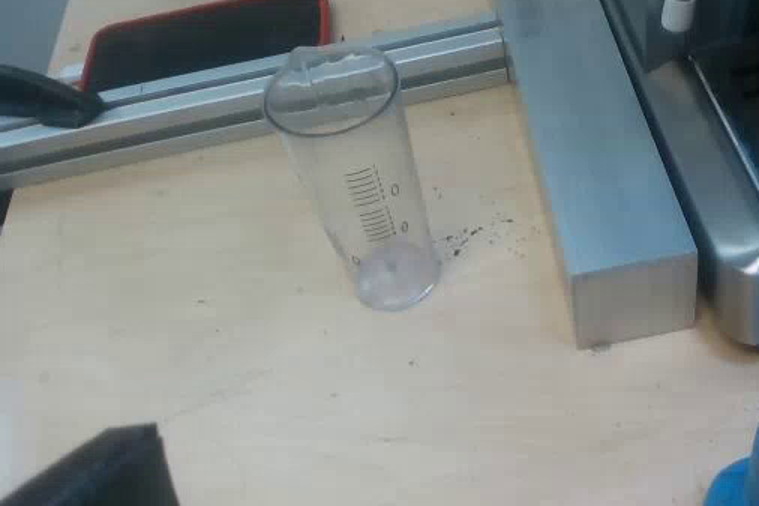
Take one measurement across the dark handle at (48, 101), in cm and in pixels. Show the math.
Physical span ~ 2.3 cm
Endpoints: (44, 123), (54, 80)
Apparent span = sqrt((54 - 44)**2 + (123 - 80)**2) = 44 px
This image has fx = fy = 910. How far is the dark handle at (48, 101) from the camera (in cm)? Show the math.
Distance = focal length * physical span / apparent span = 910 * 2.3 / 44 = 47.6 cm
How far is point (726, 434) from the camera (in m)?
0.355
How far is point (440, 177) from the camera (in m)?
0.468
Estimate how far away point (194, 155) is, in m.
0.507
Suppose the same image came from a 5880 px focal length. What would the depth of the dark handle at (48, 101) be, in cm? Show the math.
Distance = focal length * physical span / apparent span = 5880 * 2.3 / 44 = 307.4 cm
